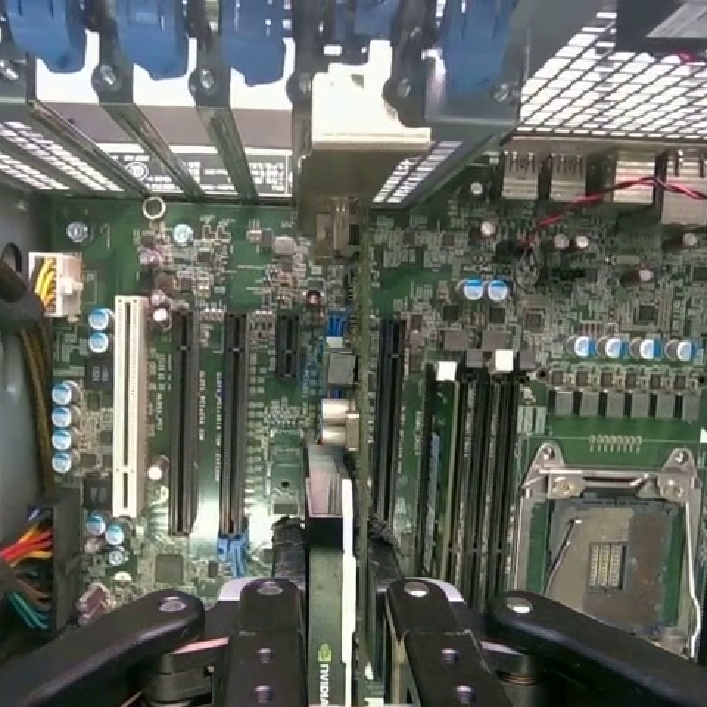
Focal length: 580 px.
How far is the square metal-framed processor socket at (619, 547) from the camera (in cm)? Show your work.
Physical span ≈ 7.5 cm
Edges: (515, 544), (698, 550)
Span in the image = √((698 - 515)² + (550 - 544)²) = 183 px
Distance from the camera = focal length × physical span / span in the image = 580 × 7.5 / 183 = 23.8 cm
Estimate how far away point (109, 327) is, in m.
0.226
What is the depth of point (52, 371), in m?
0.231
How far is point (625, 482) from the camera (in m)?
0.235
